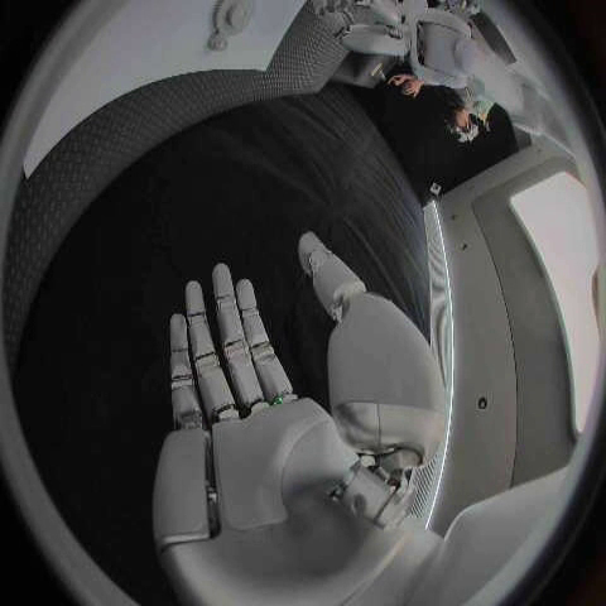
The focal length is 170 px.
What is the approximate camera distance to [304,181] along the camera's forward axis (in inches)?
27.77

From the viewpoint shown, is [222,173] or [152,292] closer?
[152,292]

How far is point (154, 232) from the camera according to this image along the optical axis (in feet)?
1.154

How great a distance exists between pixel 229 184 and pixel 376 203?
1043 mm

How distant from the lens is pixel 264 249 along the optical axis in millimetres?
525

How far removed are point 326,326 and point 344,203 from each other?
0.567 metres

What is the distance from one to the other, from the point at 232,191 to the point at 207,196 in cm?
8.9

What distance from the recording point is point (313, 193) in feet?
2.349

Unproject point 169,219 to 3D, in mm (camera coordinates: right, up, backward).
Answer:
(-364, 189, -381)

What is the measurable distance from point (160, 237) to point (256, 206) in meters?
0.319

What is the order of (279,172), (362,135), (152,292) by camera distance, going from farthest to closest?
(362,135) > (279,172) > (152,292)

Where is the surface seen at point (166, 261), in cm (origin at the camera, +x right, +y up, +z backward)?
(-34.3, 8.4, -36.1)

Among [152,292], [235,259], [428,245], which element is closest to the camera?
[152,292]

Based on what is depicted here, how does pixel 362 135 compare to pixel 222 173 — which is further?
pixel 362 135

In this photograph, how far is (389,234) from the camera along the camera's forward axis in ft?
3.582

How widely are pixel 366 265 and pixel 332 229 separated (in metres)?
0.238

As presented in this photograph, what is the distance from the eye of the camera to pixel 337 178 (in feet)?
2.849

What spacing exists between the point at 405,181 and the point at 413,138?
0.700 meters

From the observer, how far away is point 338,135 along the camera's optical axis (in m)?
1.066

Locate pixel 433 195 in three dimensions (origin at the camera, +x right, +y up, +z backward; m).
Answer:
(2.549, 1.615, -2.353)

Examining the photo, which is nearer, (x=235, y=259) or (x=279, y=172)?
(x=235, y=259)

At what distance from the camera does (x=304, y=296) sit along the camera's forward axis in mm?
566

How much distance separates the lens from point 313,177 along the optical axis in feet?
2.457
